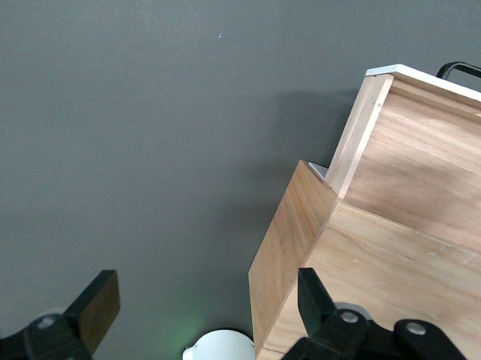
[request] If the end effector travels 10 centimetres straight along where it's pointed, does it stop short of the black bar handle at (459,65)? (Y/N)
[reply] Y
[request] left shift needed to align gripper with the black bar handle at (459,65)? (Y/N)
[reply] N
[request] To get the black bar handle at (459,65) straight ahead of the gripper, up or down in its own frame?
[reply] up
